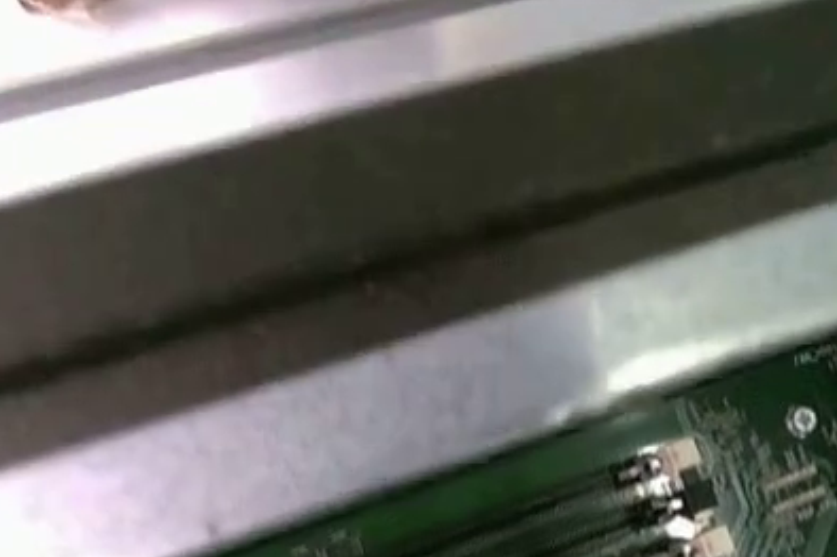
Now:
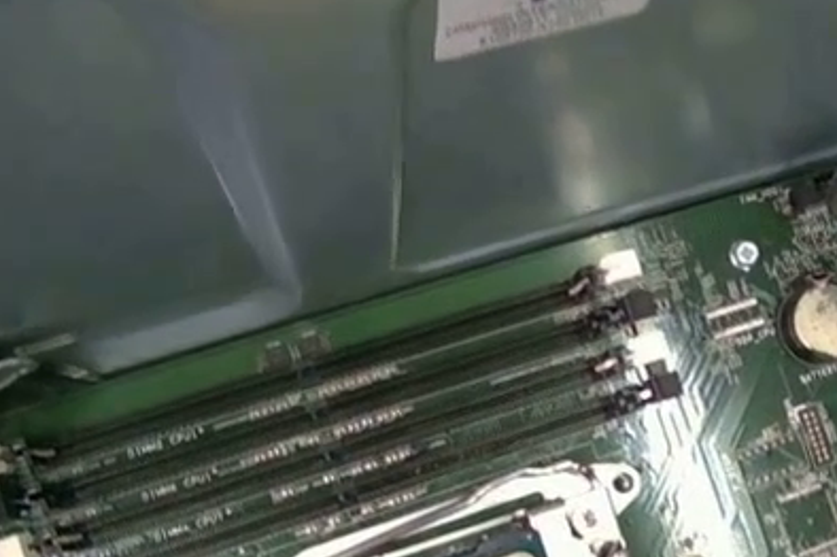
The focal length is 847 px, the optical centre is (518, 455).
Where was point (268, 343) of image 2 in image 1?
[293, 549]
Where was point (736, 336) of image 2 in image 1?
[796, 510]
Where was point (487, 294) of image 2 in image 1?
[530, 483]
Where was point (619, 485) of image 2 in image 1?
out of view
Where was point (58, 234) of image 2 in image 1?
hidden
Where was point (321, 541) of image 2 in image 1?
out of view
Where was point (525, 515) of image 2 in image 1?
out of view
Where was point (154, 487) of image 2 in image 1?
out of view
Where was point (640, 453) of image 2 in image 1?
out of view
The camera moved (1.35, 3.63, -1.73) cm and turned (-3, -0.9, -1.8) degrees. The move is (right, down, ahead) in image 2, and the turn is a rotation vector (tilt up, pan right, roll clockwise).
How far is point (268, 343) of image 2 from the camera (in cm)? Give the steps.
In image 1: (293, 549)
Lens distortion: small
With the camera's turn undone = (293, 549) rotated by (3, 0.9, 1.8) degrees = (306, 497)
Disparity in y = 497 - 343 = 154 px
Pixels from centre = 497 - 455 = 42 px
Depth = (focal length * move down - pixels from centre * move ahead) / disparity = (847 * 3.63 - 42 * (-1.73)) / 154 = (3074.61 - (-72.66)) / 154 = 3147.27 / 154 = 20.4 cm
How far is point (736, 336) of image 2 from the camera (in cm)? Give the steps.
In image 1: (796, 510)
Lens distortion: small
With the camera's turn undone = (796, 510) rotated by (3, 0.9, 1.8) degrees = (809, 475)
Disparity in y = 475 - 336 = 139 px
Pixels from centre = 475 - 455 = 20 px
Depth = (focal length * move down - pixels from centre * move ahead) / disparity = (847 * 3.63 - 20 * (-1.73)) / 139 = (3074.61 - (-34.6)) / 139 = 3109.21 / 139 = 22.4 cm
